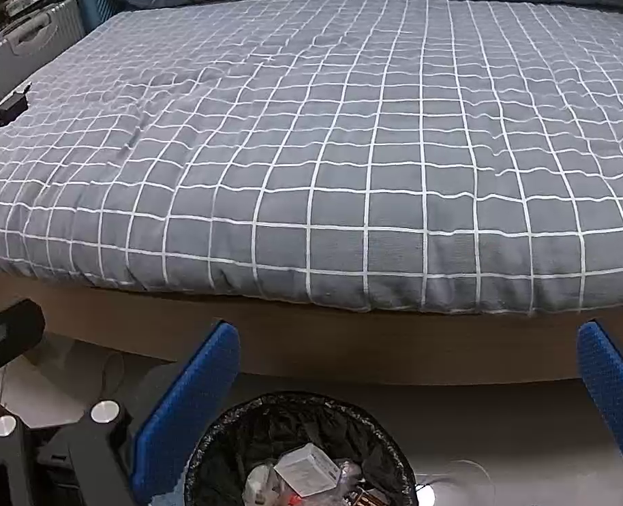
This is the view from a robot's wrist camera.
the spot at pixel (347,161) depth from viewpoint ... 15.4 inches
the spot at pixel (327,161) observed depth ... 15.5 inches
farther target (the spot at pixel (491,193), the spot at pixel (308,45)) ... the spot at pixel (308,45)
measured distance the spot at pixel (491,193) to the spot at pixel (497,147) ... 3.1 inches
